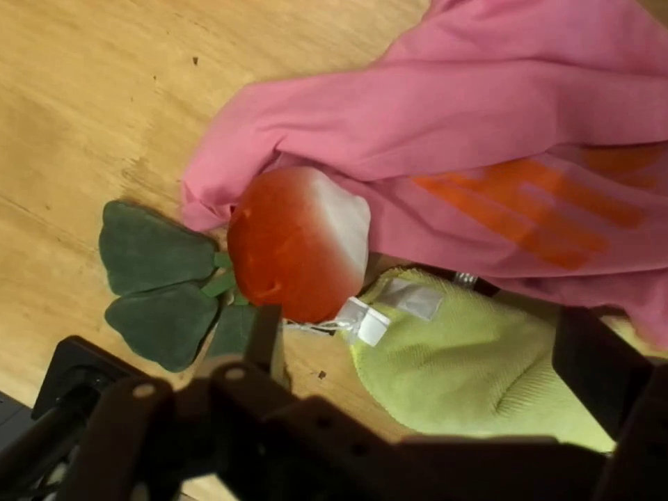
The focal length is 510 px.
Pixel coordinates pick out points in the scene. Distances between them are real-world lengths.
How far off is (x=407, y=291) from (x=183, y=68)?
0.19m

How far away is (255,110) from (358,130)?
0.06 metres

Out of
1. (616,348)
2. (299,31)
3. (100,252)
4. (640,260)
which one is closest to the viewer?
(616,348)

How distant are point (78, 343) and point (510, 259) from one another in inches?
11.64

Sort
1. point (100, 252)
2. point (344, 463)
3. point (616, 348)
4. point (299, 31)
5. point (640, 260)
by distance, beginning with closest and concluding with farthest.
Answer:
1. point (344, 463)
2. point (616, 348)
3. point (640, 260)
4. point (299, 31)
5. point (100, 252)

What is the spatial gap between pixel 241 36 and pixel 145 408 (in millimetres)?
245

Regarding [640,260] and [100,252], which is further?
[100,252]

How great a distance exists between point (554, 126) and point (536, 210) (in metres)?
0.04

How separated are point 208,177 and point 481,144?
150 millimetres

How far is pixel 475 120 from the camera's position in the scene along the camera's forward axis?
25.9 centimetres

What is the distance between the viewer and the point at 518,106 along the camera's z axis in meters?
0.25

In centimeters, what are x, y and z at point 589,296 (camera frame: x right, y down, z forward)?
(12.7, 2.3, 25.6)

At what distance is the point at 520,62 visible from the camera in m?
0.25

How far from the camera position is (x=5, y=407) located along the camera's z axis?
3.408 feet

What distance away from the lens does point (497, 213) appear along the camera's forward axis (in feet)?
0.89

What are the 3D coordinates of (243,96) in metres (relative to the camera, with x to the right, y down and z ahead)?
(-0.050, -0.085, 0.281)

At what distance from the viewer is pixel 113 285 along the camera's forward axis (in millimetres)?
334

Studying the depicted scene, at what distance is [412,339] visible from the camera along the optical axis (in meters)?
0.29

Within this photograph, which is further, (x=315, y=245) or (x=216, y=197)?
(x=216, y=197)

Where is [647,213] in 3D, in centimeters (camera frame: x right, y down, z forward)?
(14.8, -1.8, 24.4)

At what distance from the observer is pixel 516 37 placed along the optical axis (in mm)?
248

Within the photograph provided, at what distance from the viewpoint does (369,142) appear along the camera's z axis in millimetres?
270

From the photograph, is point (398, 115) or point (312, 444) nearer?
point (312, 444)
